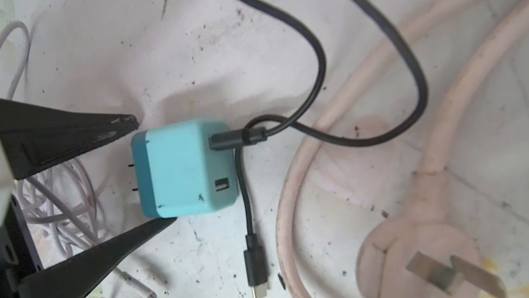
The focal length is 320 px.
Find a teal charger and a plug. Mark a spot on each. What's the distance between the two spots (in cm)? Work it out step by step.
Teal charger: at (185, 175), depth ≈ 14.6 cm
Plug: at (422, 278), depth ≈ 9.3 cm
Offset in the image plane ≈ 8.3 cm
Depth offset = 14.6 - 9.3 = 5.3 cm
Distance = √(offset in the image plane² + depth offset²) = √(8.3² + 5.3²) = 9.8 cm
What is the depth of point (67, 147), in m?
0.181
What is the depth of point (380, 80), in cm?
12.1
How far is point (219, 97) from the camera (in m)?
0.161
